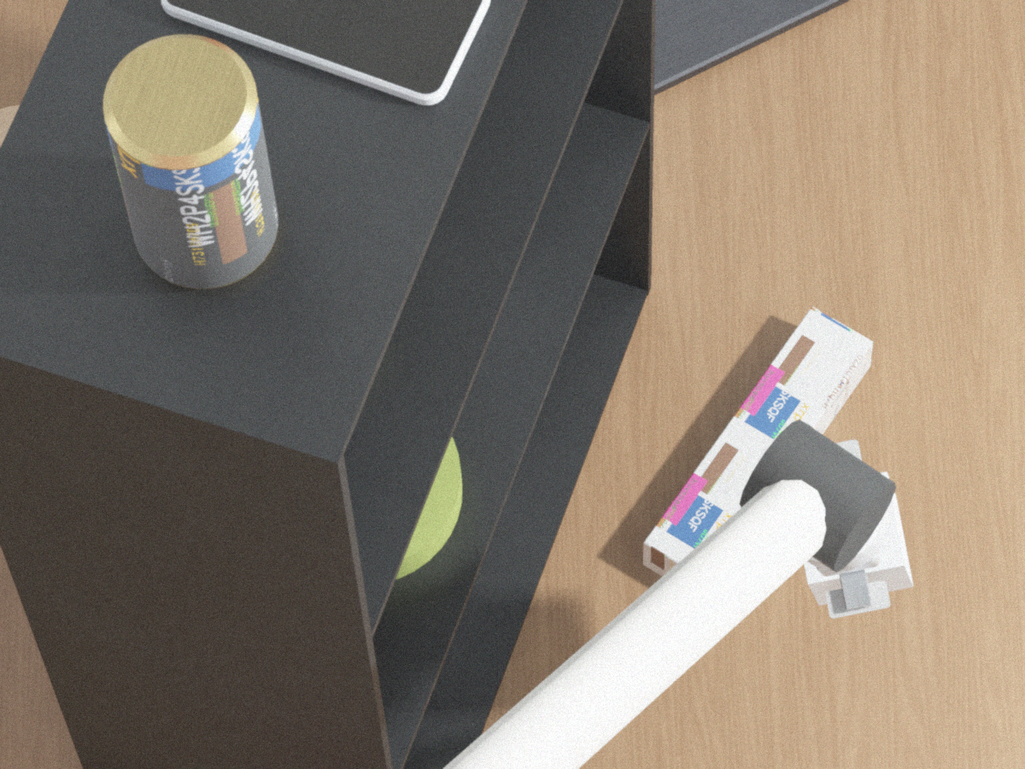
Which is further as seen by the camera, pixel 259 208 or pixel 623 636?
pixel 623 636

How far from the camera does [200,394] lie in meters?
1.757

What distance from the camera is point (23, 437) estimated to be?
6.063ft

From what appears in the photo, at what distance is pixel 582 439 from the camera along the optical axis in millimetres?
2475

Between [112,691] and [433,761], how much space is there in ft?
0.975

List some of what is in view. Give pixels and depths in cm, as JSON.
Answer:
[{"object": "can", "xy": [192, 160], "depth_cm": 167.1}]

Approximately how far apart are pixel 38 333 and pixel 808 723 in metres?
0.774

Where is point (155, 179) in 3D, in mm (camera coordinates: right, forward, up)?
(-152, 1683, 88)

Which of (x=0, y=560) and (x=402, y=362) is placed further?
(x=0, y=560)

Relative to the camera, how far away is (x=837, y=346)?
8.086 ft

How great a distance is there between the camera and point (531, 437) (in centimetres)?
247.7

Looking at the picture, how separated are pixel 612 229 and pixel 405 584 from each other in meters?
0.356

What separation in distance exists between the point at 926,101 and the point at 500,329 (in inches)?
17.66

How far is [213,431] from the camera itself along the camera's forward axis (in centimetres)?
175.8

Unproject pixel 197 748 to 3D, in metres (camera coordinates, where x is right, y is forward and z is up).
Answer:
(-0.175, 2.189, -0.202)

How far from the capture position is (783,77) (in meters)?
2.589

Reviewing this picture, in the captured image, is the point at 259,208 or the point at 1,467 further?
the point at 1,467

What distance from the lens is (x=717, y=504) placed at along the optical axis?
2.421 metres
